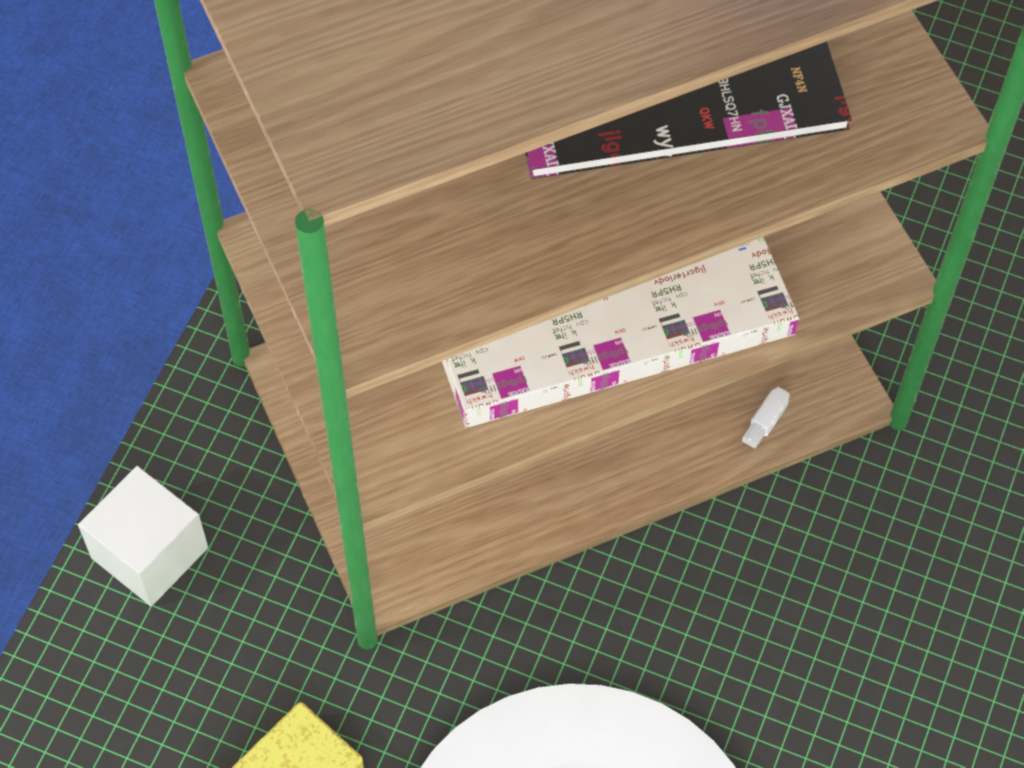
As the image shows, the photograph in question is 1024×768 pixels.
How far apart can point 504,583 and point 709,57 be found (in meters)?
0.571

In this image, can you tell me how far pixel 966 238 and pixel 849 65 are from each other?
14.8cm

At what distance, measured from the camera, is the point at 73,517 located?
253.2cm

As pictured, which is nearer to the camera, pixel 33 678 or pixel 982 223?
pixel 33 678

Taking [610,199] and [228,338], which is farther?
[228,338]

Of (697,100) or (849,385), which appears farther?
(849,385)

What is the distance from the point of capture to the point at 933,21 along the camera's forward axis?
6.051ft

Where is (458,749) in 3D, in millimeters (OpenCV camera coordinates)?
(-37, 255, 1522)

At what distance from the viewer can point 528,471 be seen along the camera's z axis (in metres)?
1.630

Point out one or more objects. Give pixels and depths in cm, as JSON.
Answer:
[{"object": "plug", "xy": [766, 416], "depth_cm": 163.7}]

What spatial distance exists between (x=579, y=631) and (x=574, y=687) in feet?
0.169

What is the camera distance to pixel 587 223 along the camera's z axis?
4.269 ft

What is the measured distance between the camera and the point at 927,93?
1.348m

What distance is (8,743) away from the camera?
5.042 ft

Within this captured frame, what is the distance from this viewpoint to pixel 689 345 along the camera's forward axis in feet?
4.737

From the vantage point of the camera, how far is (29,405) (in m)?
2.601

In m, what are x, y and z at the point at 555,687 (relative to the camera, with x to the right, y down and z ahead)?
(0.031, 0.214, 1.543)

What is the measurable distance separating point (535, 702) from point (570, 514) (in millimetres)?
151
